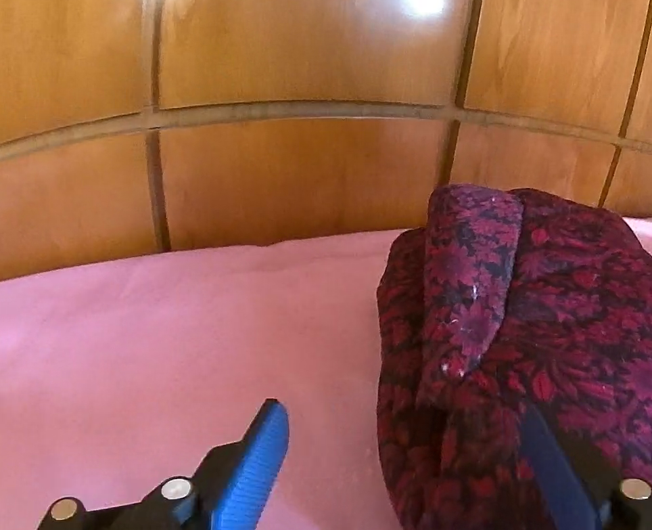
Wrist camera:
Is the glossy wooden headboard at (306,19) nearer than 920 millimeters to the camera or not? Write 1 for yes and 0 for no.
1
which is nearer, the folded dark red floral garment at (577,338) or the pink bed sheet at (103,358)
The folded dark red floral garment.
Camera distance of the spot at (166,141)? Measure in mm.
477 millimeters.
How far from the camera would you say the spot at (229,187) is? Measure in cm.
52.8 centimeters.
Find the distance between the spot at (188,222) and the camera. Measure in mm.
537 millimeters.
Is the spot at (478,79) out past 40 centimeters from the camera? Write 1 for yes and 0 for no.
1
